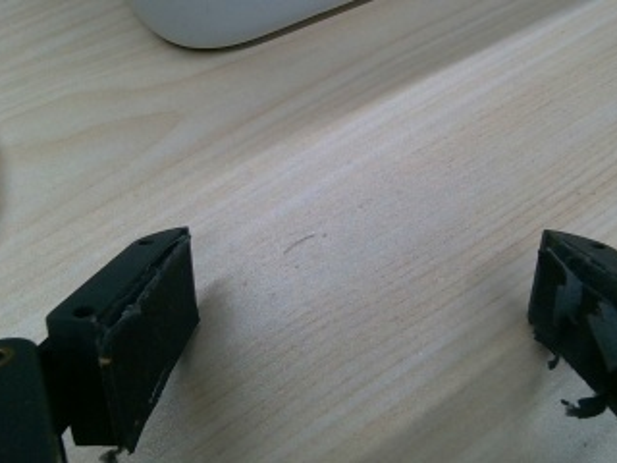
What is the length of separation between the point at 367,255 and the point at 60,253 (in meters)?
0.080

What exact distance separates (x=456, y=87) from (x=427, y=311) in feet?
0.254

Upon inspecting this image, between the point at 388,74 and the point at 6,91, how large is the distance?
0.414 feet

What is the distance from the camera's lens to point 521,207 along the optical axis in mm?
112

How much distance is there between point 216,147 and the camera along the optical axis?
0.413 ft

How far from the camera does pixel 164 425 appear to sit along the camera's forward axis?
90mm

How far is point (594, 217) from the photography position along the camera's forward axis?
11.0 centimetres

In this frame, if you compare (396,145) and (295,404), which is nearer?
(295,404)

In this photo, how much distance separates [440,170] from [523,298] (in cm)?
4.1

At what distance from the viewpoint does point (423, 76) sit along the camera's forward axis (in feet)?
0.451

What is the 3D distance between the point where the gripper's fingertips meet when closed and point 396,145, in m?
0.036

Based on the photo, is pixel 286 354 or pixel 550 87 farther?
pixel 550 87

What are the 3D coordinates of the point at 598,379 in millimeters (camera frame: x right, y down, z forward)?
(47, 24, 65)

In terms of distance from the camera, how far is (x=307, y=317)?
0.100m

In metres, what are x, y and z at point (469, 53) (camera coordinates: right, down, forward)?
(0.056, -0.062, 0.142)

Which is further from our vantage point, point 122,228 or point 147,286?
point 122,228

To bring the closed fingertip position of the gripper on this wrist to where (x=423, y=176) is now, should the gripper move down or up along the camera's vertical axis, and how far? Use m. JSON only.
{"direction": "up", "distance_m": 0.022}

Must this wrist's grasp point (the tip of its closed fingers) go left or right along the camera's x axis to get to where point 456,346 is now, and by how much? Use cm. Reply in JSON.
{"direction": "right", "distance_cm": 1.9}

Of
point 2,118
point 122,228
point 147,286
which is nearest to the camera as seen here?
point 147,286

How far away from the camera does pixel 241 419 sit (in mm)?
90

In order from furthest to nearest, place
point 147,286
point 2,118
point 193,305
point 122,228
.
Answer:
point 2,118, point 122,228, point 193,305, point 147,286

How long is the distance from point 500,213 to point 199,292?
82 millimetres

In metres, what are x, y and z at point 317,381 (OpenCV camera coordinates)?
(0.002, 0.033, 0.093)

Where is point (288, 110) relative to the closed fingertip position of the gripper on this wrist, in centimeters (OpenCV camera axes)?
(-2.1, -4.4, 2.0)

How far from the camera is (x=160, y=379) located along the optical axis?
7.7 centimetres

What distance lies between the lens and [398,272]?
0.105 metres
